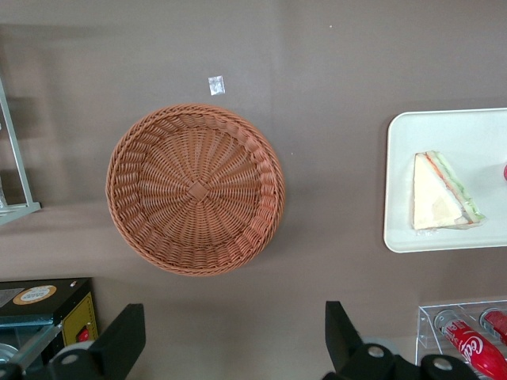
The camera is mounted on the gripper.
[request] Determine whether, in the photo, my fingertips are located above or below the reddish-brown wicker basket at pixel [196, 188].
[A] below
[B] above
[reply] A
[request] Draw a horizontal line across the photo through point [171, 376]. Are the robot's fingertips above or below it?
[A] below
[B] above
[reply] B
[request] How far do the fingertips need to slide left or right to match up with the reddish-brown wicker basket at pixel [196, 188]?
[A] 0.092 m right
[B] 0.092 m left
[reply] B
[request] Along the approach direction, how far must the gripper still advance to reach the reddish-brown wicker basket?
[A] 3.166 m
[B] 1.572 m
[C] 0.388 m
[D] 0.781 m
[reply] C
